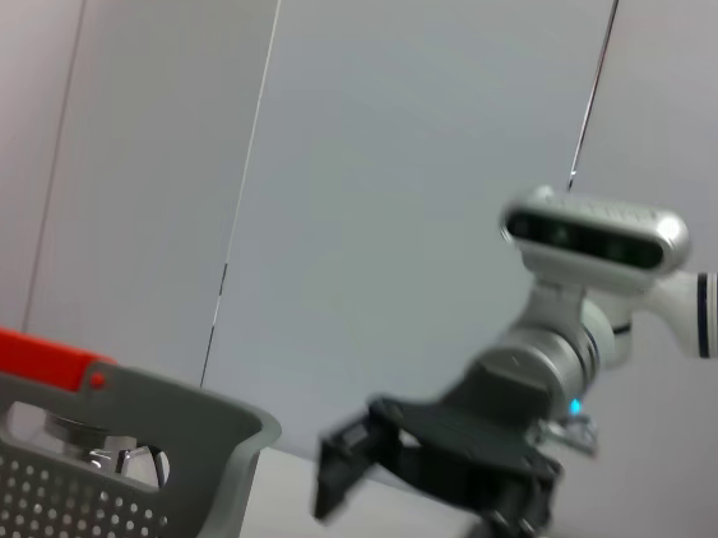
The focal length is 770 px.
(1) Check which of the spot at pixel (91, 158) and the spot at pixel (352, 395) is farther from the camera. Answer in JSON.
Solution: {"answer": "spot at pixel (352, 395)"}
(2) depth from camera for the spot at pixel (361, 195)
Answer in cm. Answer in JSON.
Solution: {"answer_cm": 92.7}
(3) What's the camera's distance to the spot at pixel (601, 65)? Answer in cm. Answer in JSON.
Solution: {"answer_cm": 86.1}
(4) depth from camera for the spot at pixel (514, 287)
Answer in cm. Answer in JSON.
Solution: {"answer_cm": 88.5}
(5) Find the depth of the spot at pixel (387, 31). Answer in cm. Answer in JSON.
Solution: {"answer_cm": 91.6}
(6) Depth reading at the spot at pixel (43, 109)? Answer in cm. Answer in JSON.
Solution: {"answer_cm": 58.5}
